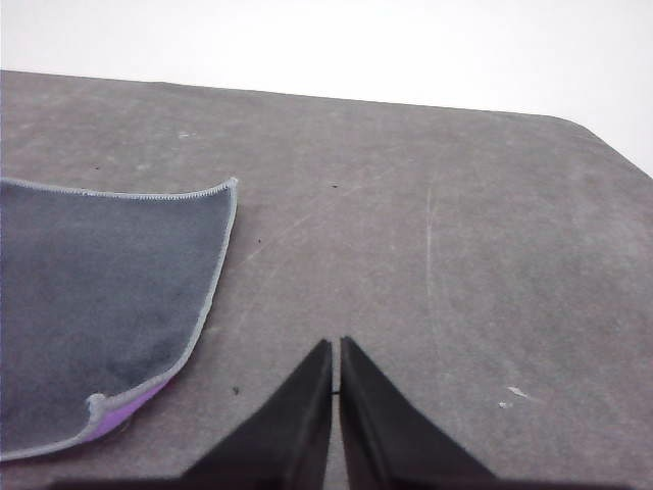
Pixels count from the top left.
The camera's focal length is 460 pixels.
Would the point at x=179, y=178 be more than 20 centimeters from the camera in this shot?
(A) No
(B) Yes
B
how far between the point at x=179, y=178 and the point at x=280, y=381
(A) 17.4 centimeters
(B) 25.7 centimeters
B
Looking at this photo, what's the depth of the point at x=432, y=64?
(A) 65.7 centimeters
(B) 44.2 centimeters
A
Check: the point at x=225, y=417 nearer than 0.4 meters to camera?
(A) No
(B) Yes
B
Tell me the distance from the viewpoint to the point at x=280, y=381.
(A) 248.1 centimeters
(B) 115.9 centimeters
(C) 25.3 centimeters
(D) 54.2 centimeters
C
